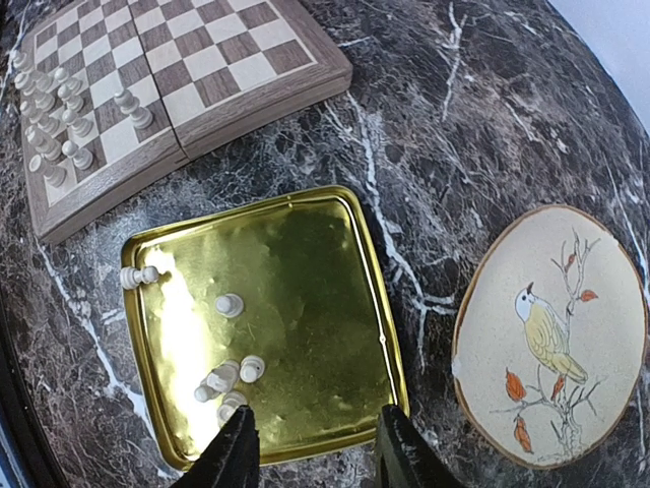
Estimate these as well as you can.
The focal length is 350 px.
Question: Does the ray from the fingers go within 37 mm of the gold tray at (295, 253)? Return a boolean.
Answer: True

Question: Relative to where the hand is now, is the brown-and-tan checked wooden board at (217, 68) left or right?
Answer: Left

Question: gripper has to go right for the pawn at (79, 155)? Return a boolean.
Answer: False

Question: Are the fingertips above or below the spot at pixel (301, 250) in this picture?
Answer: Below

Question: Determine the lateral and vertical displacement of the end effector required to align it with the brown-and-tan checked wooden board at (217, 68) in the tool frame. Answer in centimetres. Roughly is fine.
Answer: 8 cm left / 11 cm up

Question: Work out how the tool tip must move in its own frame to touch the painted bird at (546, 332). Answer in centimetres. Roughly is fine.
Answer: 17 cm right / 7 cm down / 11 cm forward

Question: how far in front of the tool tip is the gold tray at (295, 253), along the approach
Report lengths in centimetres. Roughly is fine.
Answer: 15 cm

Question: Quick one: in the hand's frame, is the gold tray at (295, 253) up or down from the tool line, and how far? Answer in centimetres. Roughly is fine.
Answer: 2 cm down

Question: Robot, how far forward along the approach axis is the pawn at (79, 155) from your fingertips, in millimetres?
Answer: 160 mm

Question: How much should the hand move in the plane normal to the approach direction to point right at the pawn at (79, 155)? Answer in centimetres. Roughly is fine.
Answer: 18 cm left / 6 cm up

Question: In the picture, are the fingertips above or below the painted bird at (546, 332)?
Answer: Below

